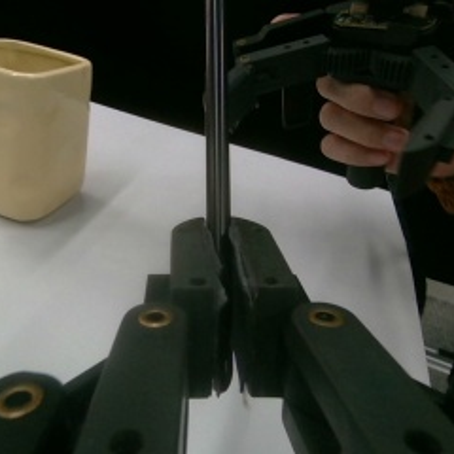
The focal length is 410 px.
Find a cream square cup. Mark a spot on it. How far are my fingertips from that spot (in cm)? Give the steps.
Where the fingertips would meet: at (215, 251), depth ≈ 11.2 cm
Cream square cup: at (14, 84), depth ≈ 24.1 cm
Forward = object depth - fingertip depth = 24.1 - 11.2 = 12.9 cm
Right of the fingertips ≈ -10.7 cm
Down from the fingertips ≈ -9.1 cm
Total distance = sqrt(forward^2 + right^2 + down^2) = sqrt(12.9^2 + (-10.7)^2 + (-9.1)^2) = 19.1 cm
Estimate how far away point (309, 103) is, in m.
0.245
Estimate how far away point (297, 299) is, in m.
0.075
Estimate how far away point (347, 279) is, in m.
0.319
